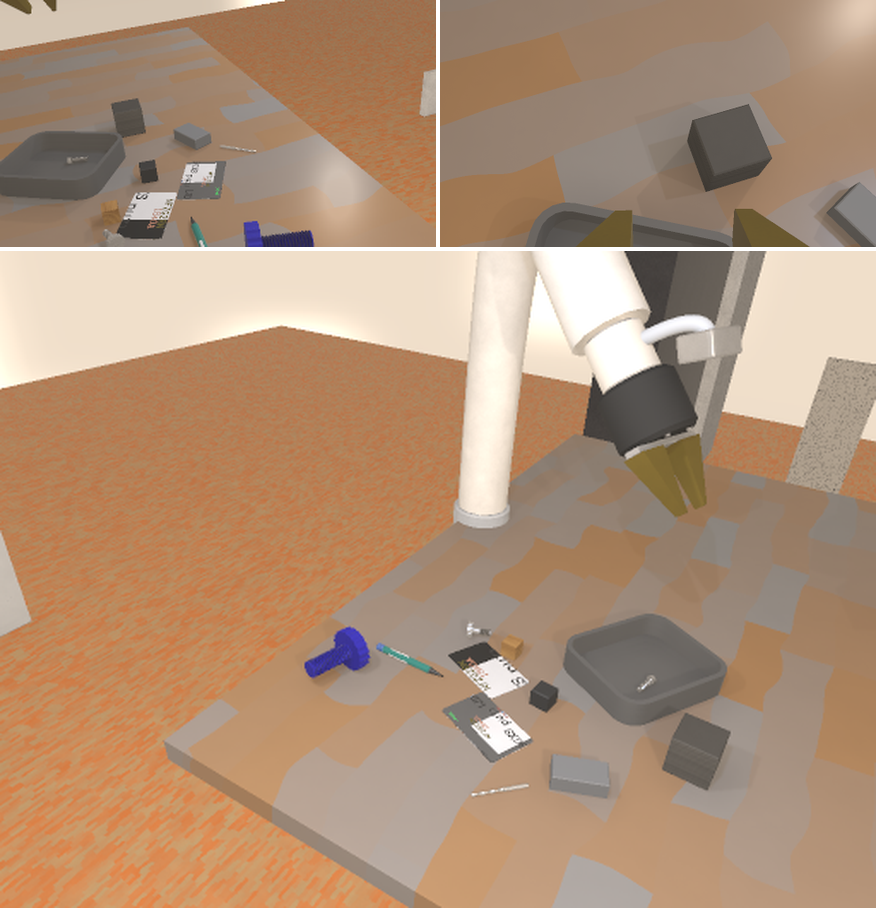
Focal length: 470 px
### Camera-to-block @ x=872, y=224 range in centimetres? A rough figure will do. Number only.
34

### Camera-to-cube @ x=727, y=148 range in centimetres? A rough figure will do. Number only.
33

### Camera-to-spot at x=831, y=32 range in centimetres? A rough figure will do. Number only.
42

